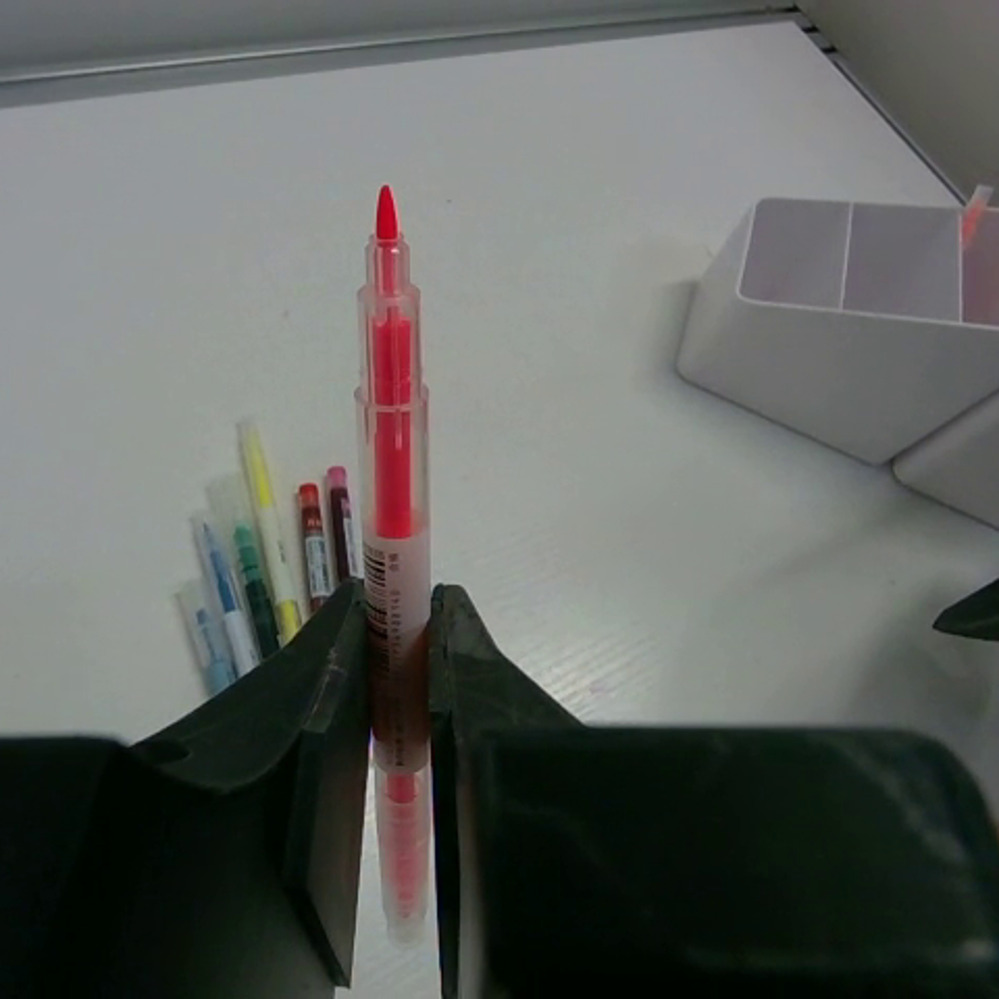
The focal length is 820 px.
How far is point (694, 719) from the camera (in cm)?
38.5
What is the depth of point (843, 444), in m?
0.480
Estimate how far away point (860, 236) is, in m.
0.454
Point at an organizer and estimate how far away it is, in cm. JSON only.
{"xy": [850, 321], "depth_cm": 40.8}
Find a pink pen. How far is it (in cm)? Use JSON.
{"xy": [392, 396], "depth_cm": 10.6}
